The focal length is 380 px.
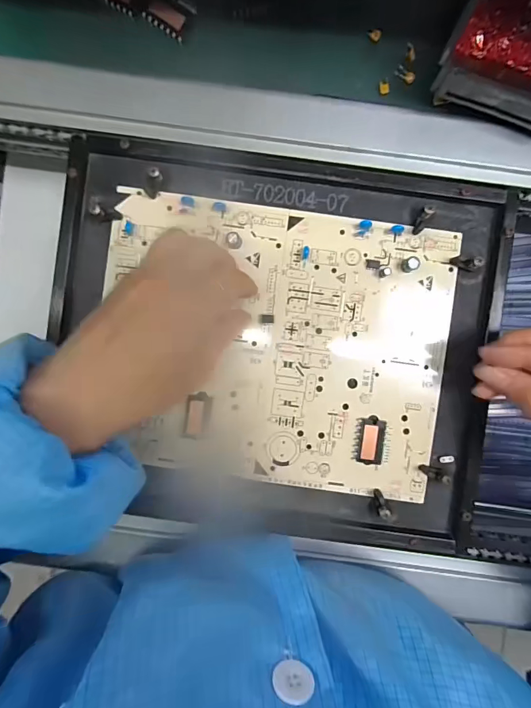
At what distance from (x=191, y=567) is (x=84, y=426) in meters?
0.112

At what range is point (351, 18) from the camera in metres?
0.269

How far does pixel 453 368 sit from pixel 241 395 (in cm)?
16.2

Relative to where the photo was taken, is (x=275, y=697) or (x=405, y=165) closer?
(x=275, y=697)

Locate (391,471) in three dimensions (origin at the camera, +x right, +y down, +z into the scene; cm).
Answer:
(9.6, 8.9, 29.1)

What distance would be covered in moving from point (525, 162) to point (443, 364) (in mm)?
165

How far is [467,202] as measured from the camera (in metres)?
0.276

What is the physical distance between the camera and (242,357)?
0.290 m

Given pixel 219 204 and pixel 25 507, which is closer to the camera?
pixel 25 507

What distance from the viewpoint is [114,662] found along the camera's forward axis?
17.6 centimetres

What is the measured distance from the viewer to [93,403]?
0.194 meters

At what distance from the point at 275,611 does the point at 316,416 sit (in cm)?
12.6

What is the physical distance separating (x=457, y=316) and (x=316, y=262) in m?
0.114

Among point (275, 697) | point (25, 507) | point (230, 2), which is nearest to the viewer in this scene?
point (25, 507)

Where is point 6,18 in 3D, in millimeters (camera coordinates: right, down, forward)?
(-182, -237, 263)

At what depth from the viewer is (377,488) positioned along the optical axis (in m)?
0.291

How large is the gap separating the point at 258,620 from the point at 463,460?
0.183 meters

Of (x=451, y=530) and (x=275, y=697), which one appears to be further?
(x=451, y=530)

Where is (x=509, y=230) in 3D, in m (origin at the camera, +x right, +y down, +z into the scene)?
(0.177, -0.090, 0.267)

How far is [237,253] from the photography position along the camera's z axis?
284 millimetres

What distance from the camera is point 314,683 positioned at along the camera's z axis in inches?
7.29

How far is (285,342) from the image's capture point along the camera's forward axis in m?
0.288

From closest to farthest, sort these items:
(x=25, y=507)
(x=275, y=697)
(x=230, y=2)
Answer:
(x=25, y=507), (x=275, y=697), (x=230, y=2)
